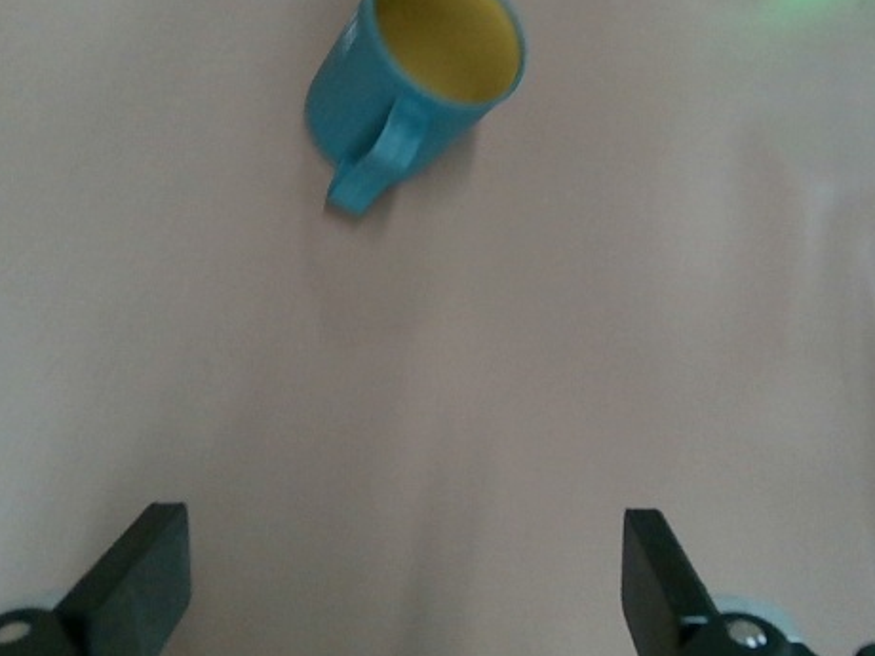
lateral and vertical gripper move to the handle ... left by 3.2 cm / up by 7.6 cm
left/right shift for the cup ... left by 1.8 cm
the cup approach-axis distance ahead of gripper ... 15.4 cm
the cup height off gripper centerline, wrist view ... up by 12.0 cm
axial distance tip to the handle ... 18.1 cm
